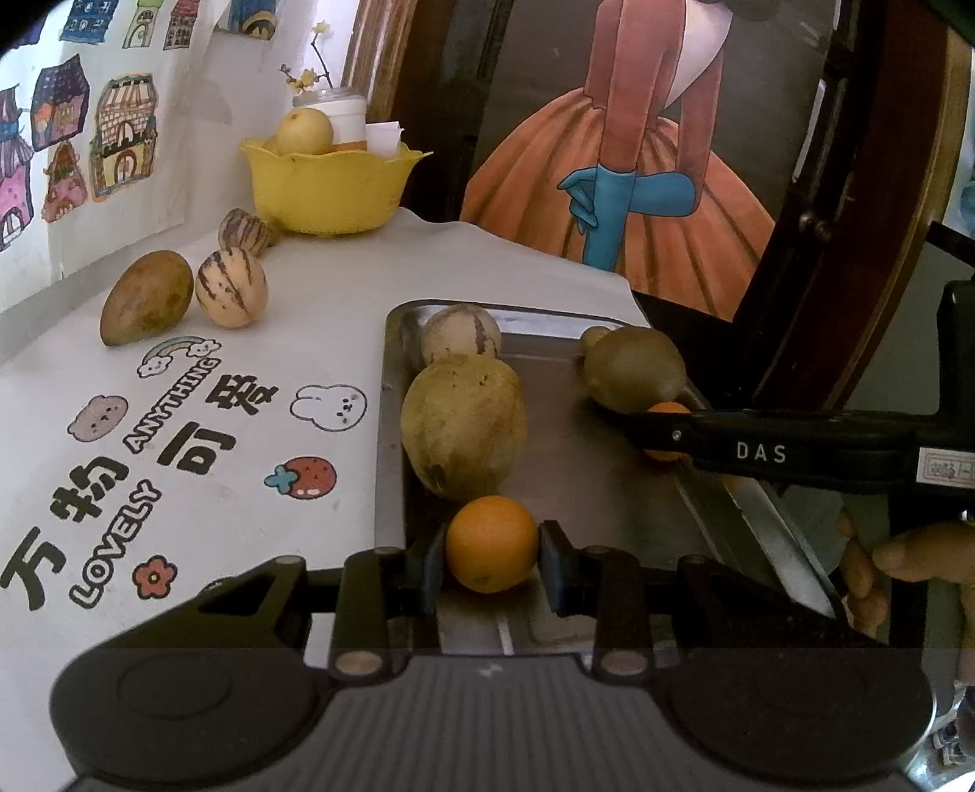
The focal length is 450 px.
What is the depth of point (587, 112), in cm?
62.9
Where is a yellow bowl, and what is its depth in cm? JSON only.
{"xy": [329, 194], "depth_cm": 37.7}
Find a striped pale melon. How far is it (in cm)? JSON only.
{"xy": [231, 281], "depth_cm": 23.3}
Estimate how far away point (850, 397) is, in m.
0.61
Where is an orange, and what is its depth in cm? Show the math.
Position in the image: (492, 537)
Endpoints: (491, 495), (491, 593)
Size in the image = 593 - 495 = 98 px
Actual size ~ 3.3 cm
Distance from the camera = focal length * actual size / size in the image = 450 * 3.3 / 98 = 15.2 cm
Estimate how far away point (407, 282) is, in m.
0.38
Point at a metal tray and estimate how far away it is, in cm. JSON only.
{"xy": [577, 474], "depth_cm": 22.3}
